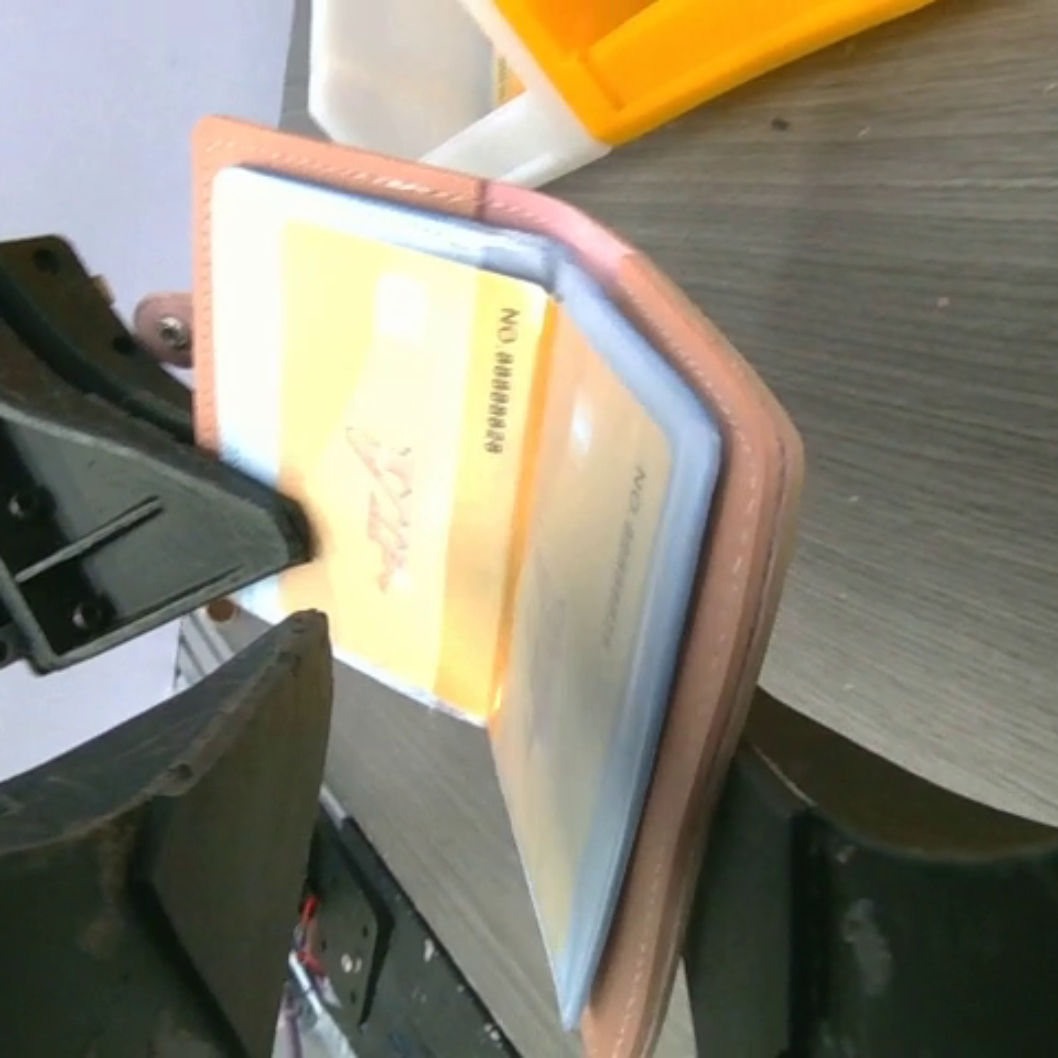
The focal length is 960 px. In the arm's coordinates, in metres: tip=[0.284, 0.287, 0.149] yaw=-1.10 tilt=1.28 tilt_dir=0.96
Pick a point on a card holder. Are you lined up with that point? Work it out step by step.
Card holder: at (750, 538)
Going straight down, the gripper lands at: (976, 644)
Offset right in the image ≈ 0.067 m (as if seen from straight overhead; perspective puts the point's pixel left of the landing spot)
Offset up in the image ≈ 0.008 m
Image right, in the arm's axes = (cos(yaw), sin(yaw)) = (cos(-1.10), sin(-1.10)) = (0.454, -0.891)
Image up, in the arm's axes = (-sin(yaw), cos(yaw)) = (0.891, 0.454)
Move = offset right · image right + offset up · image up = 0.067 · (0.454, -0.891) + 0.008 · (0.891, 0.454) = (0.038, -0.056) m
Target = tip + move = (0.284, 0.287) + (0.038, -0.056) = (0.322, 0.231) m
Length of the move = √(0.038² + (-0.056)²) = 0.068 m
Lined up (within 0.02 m)? 0.068 ≥ 0.02, so no
